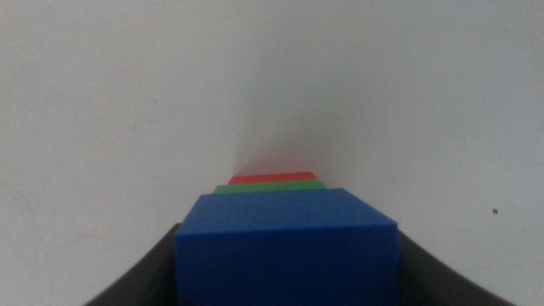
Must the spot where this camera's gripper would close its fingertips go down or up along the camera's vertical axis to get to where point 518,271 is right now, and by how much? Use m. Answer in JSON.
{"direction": "down", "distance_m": 0.046}

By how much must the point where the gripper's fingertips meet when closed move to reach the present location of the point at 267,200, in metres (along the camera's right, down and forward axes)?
(-0.007, -0.011, 0.027)

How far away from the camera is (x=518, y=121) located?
243 mm

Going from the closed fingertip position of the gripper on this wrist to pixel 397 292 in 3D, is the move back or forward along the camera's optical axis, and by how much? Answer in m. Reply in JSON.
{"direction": "back", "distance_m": 0.025}

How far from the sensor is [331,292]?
0.338 ft

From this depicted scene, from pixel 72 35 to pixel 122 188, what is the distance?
3.90 inches

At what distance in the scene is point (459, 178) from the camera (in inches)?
9.59

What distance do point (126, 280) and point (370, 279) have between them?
0.06 meters

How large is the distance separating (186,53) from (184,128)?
1.82 inches

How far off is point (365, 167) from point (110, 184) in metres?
0.16

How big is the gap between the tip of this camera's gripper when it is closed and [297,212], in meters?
0.01

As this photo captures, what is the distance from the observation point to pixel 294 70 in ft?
0.79

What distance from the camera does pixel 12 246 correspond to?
0.797 ft

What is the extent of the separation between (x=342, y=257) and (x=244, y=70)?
0.529ft

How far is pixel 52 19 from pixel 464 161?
0.887 feet

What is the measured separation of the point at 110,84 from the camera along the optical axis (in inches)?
9.39

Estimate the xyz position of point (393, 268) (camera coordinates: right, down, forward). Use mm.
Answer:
(29, 28, 94)

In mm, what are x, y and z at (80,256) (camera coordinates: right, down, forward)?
(-123, 64, 244)

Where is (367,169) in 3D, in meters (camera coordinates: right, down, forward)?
(0.058, 0.009, 0.243)

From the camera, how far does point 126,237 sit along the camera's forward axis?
243 millimetres

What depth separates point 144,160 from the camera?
9.46 inches

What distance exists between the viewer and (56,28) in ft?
0.78
